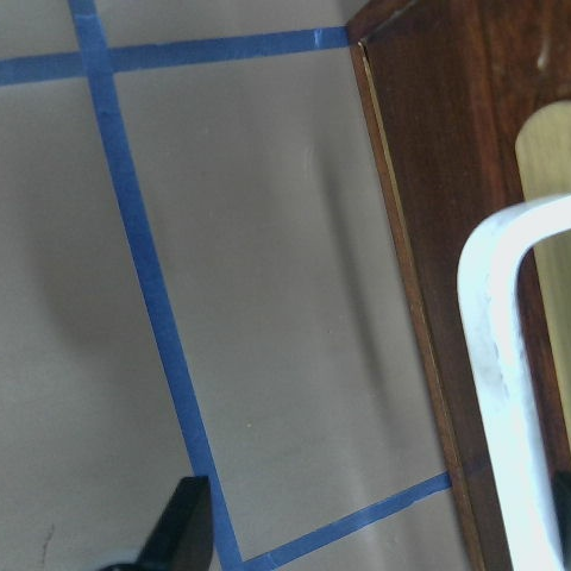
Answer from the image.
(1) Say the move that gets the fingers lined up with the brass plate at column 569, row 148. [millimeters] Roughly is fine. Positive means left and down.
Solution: (-51, -96)
